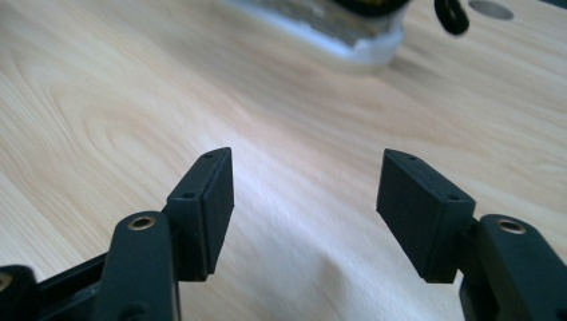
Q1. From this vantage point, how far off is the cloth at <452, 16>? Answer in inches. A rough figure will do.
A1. 7 in

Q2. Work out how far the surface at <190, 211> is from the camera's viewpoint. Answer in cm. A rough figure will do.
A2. 7 cm

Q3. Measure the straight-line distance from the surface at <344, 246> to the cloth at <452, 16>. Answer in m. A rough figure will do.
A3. 0.17 m

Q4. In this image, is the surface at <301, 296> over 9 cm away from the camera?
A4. Yep

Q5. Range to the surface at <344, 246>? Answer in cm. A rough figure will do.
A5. 13 cm

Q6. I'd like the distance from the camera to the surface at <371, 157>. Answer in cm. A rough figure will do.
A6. 16 cm

